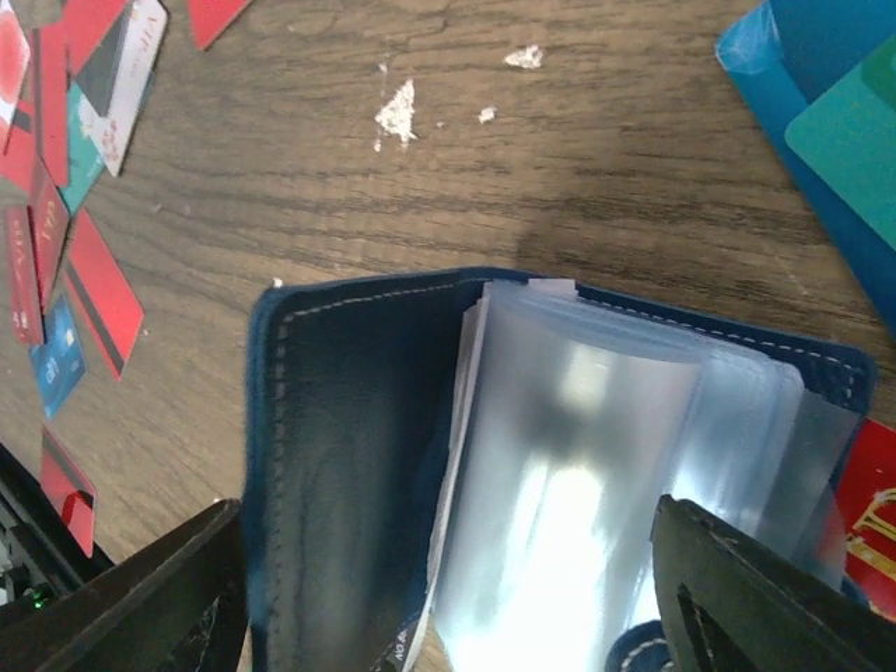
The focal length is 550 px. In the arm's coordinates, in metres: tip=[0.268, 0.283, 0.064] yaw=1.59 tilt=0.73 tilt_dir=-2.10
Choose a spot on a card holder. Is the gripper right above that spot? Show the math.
Card holder: at (350, 462)
Where the gripper would land: (516, 497)
Offset right in the image ≈ -0.013 m
Offset up in the image ≈ 0.013 m
Image right, in the arm's axes = (cos(yaw), sin(yaw)) = (cos(1.59), sin(1.59)) = (-0.019, 1.000)
Image up, in the arm's axes = (-sin(yaw), cos(yaw)) = (-1.000, -0.019)
Move = offset right × image right + offset up × image up = -0.013 × (-0.019, 1.000) + 0.013 × (-1.000, -0.019) = (-0.013, -0.013) m
Goal = tip + move = (0.268, 0.283) + (-0.013, -0.013) = (0.255, 0.270) m
Length of the move = √((-0.013)² + (-0.013)²) = 0.018 m
Lined up (within 0.02 m)? 0.018 < 0.02, so yes
